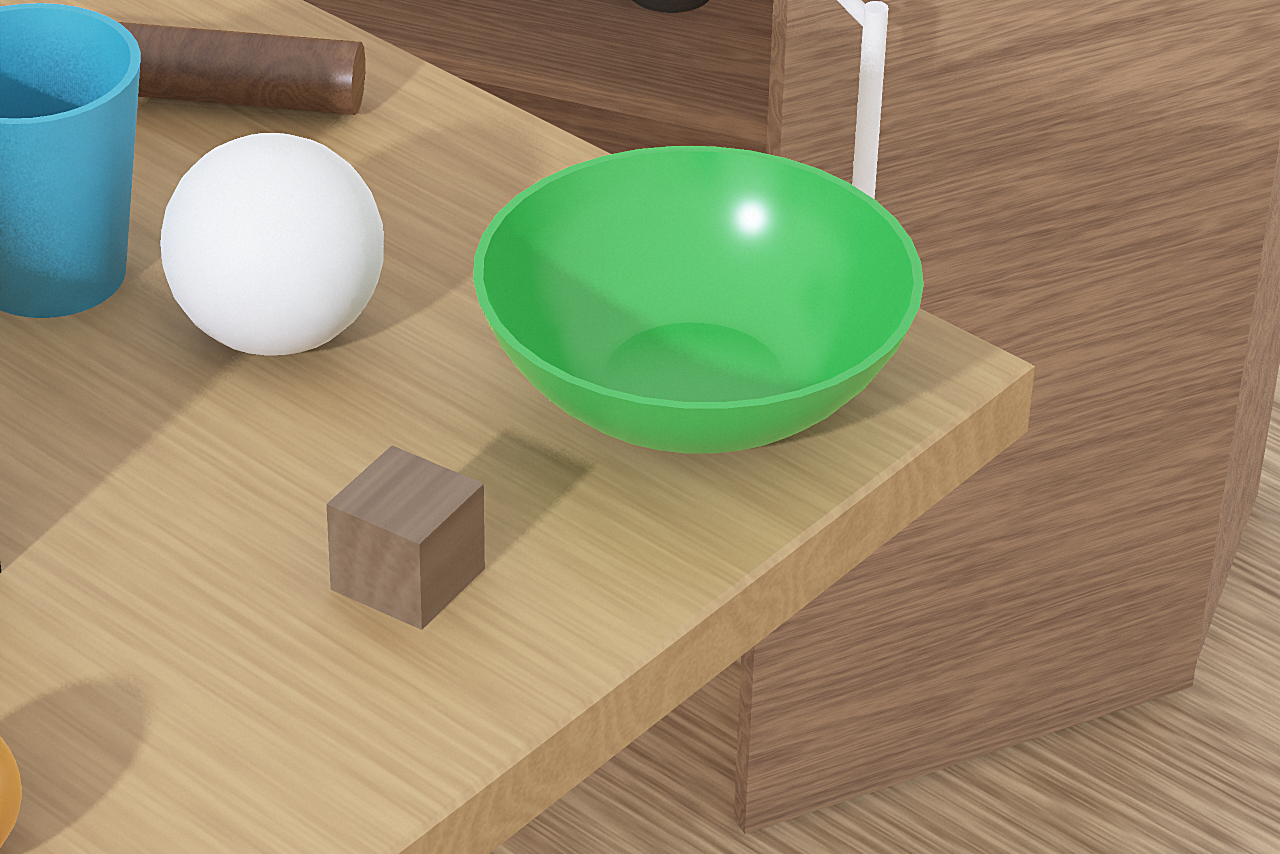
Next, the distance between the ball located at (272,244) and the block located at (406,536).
118 mm

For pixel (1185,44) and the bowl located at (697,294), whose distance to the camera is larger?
Pixel (1185,44)

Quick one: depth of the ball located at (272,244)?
1014 mm

